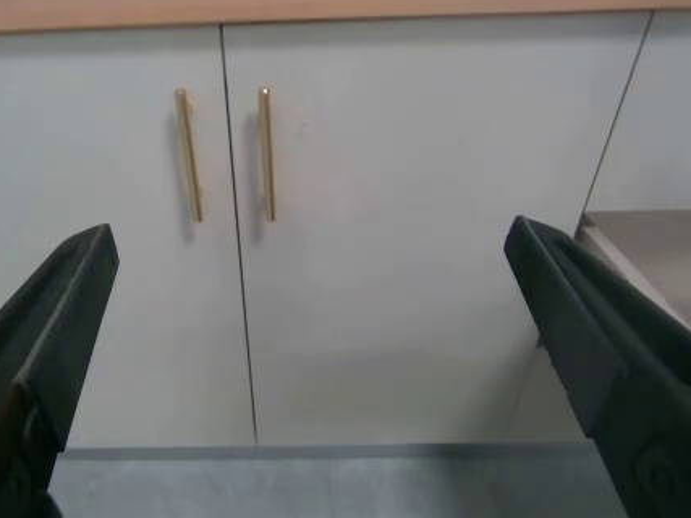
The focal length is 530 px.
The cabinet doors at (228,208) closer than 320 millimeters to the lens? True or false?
False.
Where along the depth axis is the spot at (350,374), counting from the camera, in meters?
Roughly 0.727 meters.
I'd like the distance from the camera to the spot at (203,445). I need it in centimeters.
Roughly 79.1 centimeters.
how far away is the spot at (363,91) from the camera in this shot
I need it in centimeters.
Roughly 49.8 centimeters.
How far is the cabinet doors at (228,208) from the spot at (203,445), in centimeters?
Roughly 42.7 centimeters.
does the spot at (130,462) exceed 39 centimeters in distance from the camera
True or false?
True.
